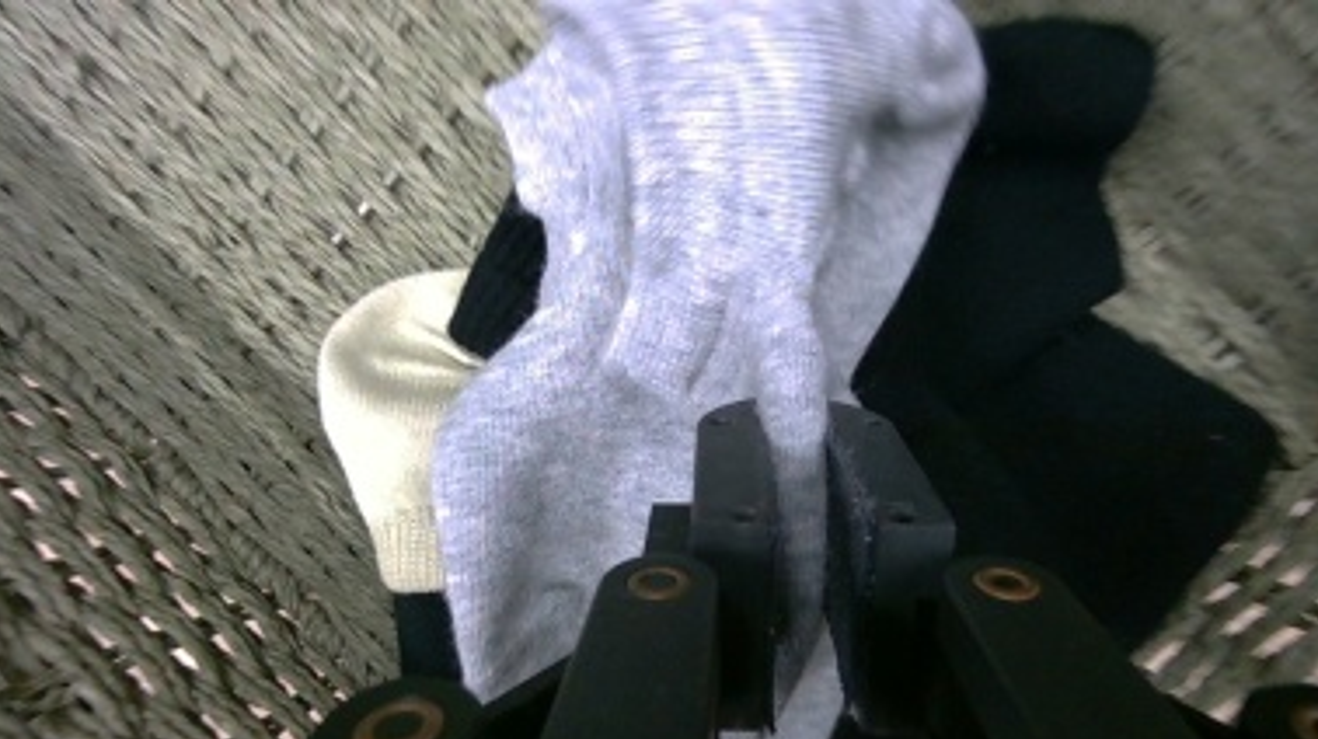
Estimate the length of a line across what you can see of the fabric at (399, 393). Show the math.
Actual size ≈ 6.5 cm
Edges: (399, 284), (399, 590)
Apparent size = 590 - 284 = 306 px
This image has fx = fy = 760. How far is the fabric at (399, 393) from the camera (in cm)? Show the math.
Distance from the camera = focal length * actual size / apparent size = 760 * 6.5 / 306 = 16.1 cm
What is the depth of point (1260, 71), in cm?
15.1
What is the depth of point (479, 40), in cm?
16.8
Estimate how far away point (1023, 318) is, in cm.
14.4
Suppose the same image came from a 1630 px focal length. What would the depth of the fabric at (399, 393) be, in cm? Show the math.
Distance from the camera = focal length * actual size / apparent size = 1630 * 6.5 / 306 = 34.6 cm
